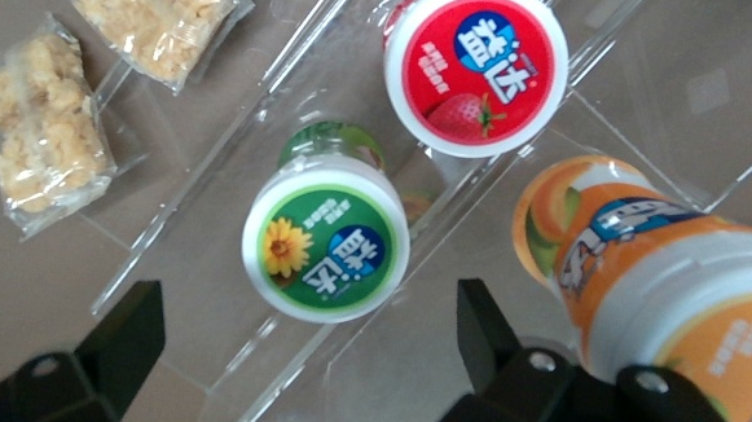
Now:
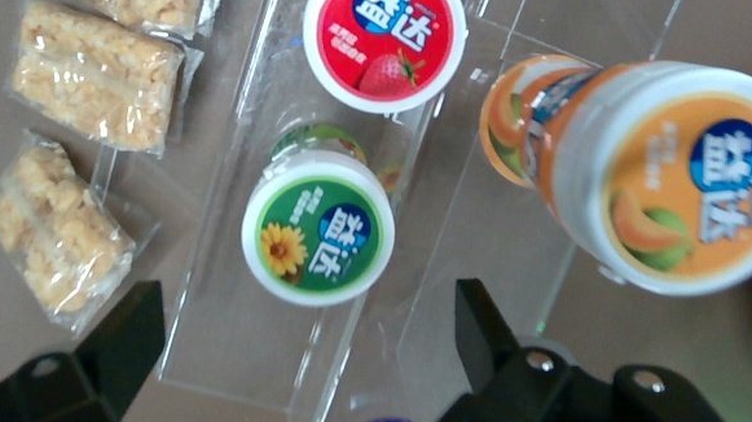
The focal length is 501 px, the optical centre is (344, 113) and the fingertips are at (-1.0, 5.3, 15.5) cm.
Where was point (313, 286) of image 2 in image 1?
[300, 297]
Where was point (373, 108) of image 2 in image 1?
[434, 143]
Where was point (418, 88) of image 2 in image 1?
[488, 141]
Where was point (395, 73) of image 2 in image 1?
[471, 116]
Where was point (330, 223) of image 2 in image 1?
[344, 241]
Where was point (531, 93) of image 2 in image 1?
[593, 198]
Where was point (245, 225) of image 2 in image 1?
[255, 210]
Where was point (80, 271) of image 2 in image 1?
[53, 176]
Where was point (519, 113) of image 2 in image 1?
[573, 212]
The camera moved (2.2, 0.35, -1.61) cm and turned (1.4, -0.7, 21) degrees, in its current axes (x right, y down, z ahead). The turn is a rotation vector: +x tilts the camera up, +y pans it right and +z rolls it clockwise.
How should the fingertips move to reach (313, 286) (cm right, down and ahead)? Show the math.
Match in image 1: (300, 297)
Lens distortion: small
Corrected for the turn = (300, 297) rotated by (-1.4, 0.7, -21) degrees = (377, 313)
Shift in x = 377 - 313 = 64 px
Pixels from centre = 377 - 344 = 33 px
Depth = (focal length * move right - pixels from centre * move ahead) / shift = (501 * 2.2 - 33 * (-1.61)) / 64 = (1102.2 - (-53.13)) / 64 = 1155.33 / 64 = 18.1 cm
Right of the camera = (x - centre x) * depth / focal length = (313 - 344) * 18.1 / 501 = -1.1 cm
Down from the camera = (y - centre y) * depth / focal length = (286 - 113) * 18.1 / 501 = 6.3 cm
Offset = (right, down, depth) - fingertips = (-1.1, 6.3, 18.1) - (-1.0, 5.3, 15.5) = (-0.1, 1.0, 2.6) cm
Between the fingers? no
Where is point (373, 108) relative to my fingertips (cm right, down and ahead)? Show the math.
Match in image 1: (434, 143)
Lens distortion: small
Corrected for the turn = (434, 143) rotated by (-1.4, 0.7, -21) degrees = (447, 120)
Shift in x = 447 - 373 = 74 px
Pixels from centre = 447 - 344 = 103 px
Depth = (focal length * move right - pixels from centre * move ahead) / shift = (501 * 2.2 - 103 * (-1.61)) / 74 = (1102.2 - (-165.83)) / 74 = 1268.03 / 74 = 17.1 cm
Right of the camera = (x - centre x) * depth / focal length = (373 - 344) * 17.1 / 501 = 1.0 cm
Down from the camera = (y - centre y) * depth / focal length = (108 - 113) * 17.1 / 501 = -0.2 cm
Offset = (right, down, depth) - fingertips = (1.0, -0.2, 17.1) - (-1.0, 5.3, 15.5) = (2.0, -5.5, 1.6) cm
Between the fingers? no
